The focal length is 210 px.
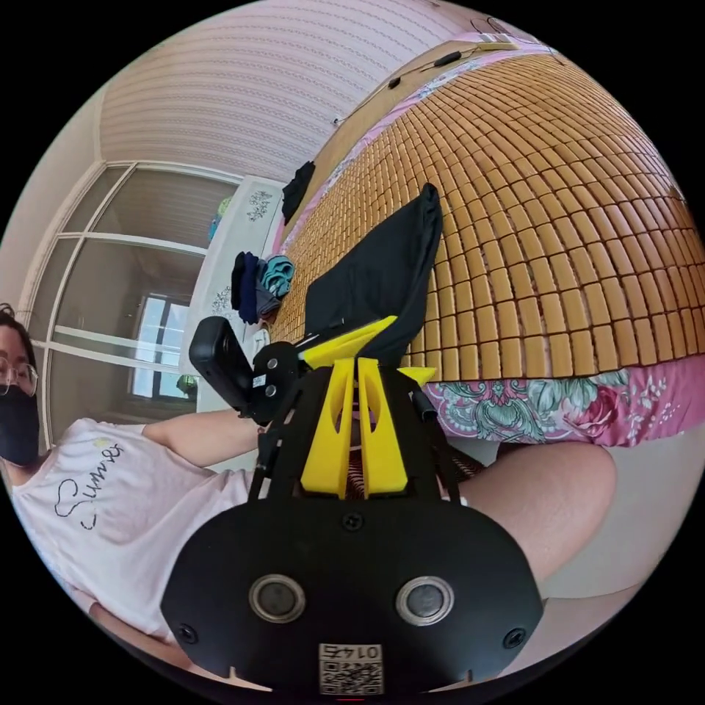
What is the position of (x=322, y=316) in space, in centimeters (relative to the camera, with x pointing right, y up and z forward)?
(-8.2, 10.7, 50.4)

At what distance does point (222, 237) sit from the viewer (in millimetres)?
1290

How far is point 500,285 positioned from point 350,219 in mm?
486

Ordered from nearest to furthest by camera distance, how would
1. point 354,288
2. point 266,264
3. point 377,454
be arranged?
point 377,454 → point 354,288 → point 266,264

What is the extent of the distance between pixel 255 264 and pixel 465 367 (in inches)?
37.69

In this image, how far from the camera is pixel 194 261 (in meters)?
1.305

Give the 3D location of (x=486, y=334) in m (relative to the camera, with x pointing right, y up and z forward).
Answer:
(0.145, 0.027, 0.201)

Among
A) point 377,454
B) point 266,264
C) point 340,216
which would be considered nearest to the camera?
point 377,454

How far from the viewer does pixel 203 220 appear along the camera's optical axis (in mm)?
1448

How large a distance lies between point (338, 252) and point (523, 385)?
53.8cm

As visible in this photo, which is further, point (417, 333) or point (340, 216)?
point (340, 216)

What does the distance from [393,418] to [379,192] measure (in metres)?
0.547

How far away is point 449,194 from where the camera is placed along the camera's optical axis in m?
0.246

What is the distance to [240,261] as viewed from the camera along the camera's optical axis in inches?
31.58

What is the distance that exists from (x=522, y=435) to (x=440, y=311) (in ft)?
0.593

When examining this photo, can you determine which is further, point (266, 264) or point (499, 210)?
point (266, 264)

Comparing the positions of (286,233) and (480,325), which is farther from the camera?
(286,233)

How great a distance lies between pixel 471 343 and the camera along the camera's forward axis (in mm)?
215

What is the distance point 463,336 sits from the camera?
0.737ft

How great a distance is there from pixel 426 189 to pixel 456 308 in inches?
8.61

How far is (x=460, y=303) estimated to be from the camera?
0.760ft

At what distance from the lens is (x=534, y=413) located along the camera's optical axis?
6.11 inches

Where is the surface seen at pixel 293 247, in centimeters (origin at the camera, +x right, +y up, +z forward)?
(-34.0, 61.7, 101.5)
